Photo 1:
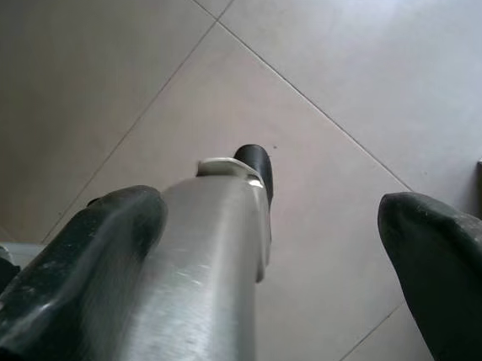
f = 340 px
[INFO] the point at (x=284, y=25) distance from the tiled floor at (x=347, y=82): 5.8 inches.
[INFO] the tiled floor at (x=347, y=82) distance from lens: 23.3 inches.
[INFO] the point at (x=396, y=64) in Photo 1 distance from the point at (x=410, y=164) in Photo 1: 6.8 inches.
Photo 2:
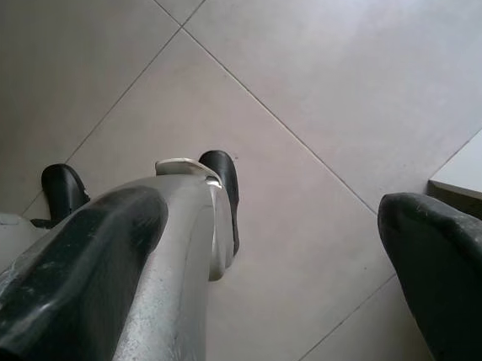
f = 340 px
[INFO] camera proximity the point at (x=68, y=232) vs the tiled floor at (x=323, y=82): The point at (x=68, y=232).
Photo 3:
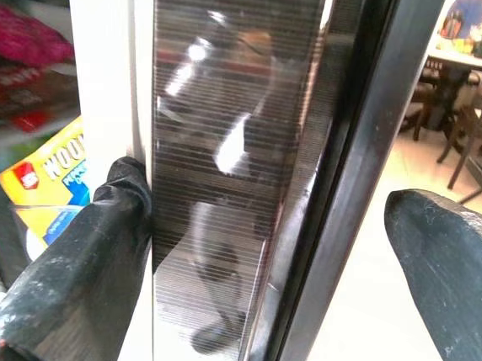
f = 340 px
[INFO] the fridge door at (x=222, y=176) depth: 3.0 inches.
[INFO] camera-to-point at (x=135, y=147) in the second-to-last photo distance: 24.4 inches.
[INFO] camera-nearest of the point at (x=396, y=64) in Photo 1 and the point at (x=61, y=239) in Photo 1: The point at (x=61, y=239) in Photo 1.
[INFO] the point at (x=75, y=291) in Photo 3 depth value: 2.2 inches.
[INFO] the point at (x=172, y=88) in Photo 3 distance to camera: 2.7 inches.
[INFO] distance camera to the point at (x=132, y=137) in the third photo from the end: 25.5 inches.
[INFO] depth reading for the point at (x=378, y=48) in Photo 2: 22.8 inches.
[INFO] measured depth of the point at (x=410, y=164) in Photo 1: 23.4 inches.
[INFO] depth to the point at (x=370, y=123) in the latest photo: 3.4 inches.
